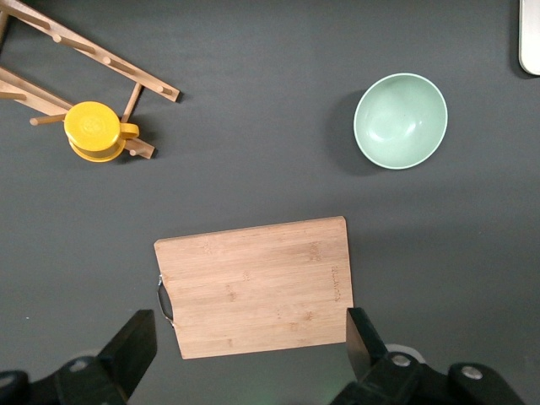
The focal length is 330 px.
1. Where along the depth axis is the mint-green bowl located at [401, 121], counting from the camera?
51.3 cm
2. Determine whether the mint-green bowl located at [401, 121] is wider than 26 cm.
no
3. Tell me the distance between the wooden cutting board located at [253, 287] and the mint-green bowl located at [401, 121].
37.0 cm
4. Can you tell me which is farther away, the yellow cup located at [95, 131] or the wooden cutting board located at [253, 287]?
the wooden cutting board
